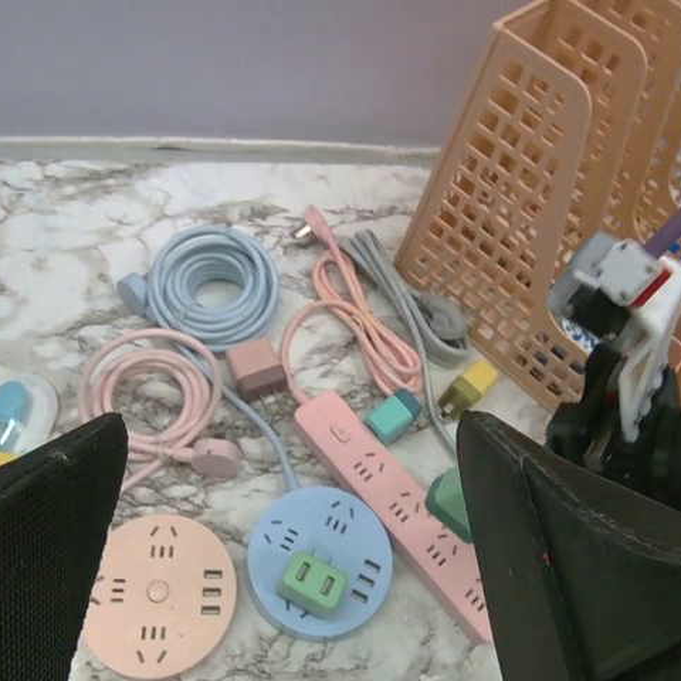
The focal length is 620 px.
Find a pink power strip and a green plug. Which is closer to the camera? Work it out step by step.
Pink power strip: pixel (355, 457), depth ≈ 49.7 cm
Green plug: pixel (309, 588), depth ≈ 39.8 cm
Compare the depths: 39.8 < 49.7
Closer to the camera: green plug
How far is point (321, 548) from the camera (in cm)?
45.5
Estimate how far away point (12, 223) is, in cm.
59.1
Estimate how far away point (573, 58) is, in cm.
46.0
